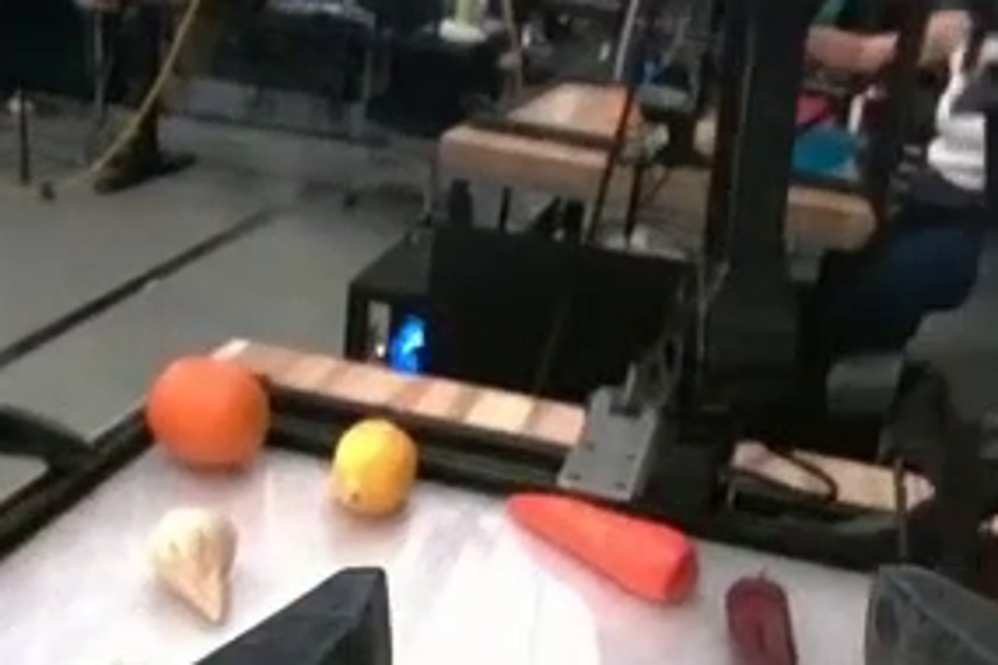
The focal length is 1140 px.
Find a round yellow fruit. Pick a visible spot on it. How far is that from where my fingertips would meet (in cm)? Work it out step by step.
Where the fingertips would meet: at (631, 625), depth ≈ 11.0 cm
Round yellow fruit: at (379, 456), depth ≈ 71.1 cm
Ahead = object depth - fingertip depth = 71.1 - 11.0 = 60.1 cm
Right of the fingertips ≈ -10.2 cm
Down from the fingertips ≈ -0.1 cm
Distance = √(ahead² + right² + down²) = √(60.1² + (-10.2)² + (-0.1)²) = 61.0 cm
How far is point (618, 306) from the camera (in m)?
1.96
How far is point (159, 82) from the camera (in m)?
4.45
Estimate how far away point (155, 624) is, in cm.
59.0
